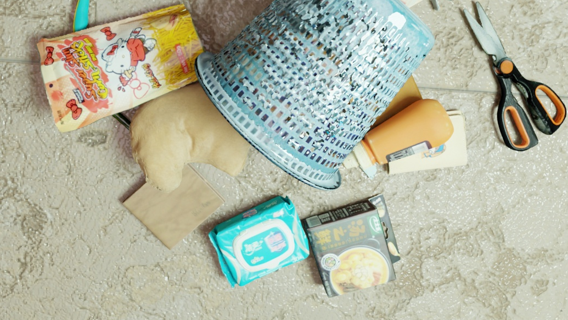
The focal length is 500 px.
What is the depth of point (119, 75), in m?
0.618
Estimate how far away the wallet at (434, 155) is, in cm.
72.4
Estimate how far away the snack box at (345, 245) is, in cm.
73.6
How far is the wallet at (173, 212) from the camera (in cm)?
72.0
